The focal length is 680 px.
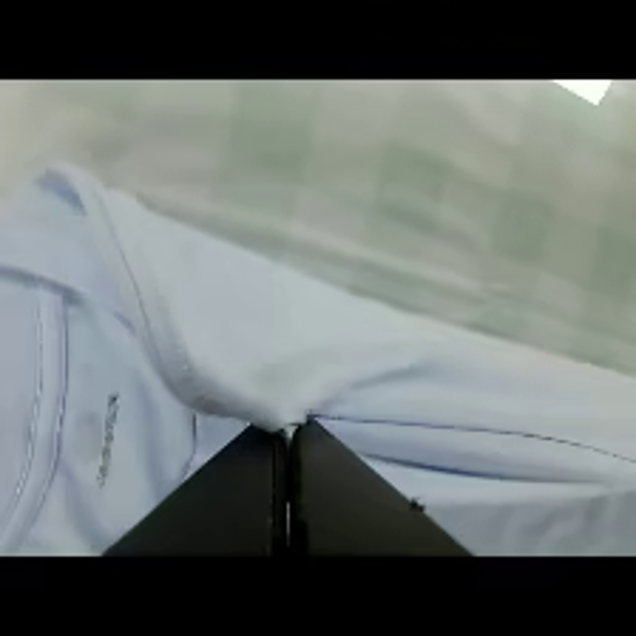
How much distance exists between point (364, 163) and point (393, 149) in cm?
1.8

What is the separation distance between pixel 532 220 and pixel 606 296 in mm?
76

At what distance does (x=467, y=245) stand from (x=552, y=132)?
0.08 meters

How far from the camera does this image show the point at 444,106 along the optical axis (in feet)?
1.11

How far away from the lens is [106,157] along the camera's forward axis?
0.889 ft

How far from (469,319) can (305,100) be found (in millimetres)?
143

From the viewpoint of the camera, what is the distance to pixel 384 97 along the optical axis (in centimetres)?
32.3

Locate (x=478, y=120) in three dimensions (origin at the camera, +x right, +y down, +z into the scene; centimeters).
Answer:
(9.3, -10.7, 34.9)

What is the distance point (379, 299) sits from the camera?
1.104 ft

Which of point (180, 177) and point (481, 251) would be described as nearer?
point (180, 177)

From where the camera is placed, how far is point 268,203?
11.96 inches

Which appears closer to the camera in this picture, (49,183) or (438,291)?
(49,183)

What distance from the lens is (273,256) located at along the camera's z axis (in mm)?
308

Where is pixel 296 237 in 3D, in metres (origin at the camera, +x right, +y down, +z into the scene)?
(0.000, -0.042, 0.312)

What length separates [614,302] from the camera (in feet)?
1.35

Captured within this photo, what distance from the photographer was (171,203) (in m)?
0.28

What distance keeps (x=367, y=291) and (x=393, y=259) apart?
0.068 ft

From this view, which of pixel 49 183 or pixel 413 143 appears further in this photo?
pixel 413 143

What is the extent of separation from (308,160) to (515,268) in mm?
138

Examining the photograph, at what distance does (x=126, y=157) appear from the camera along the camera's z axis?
0.901ft

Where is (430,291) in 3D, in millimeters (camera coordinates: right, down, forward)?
(69, -19, 350)
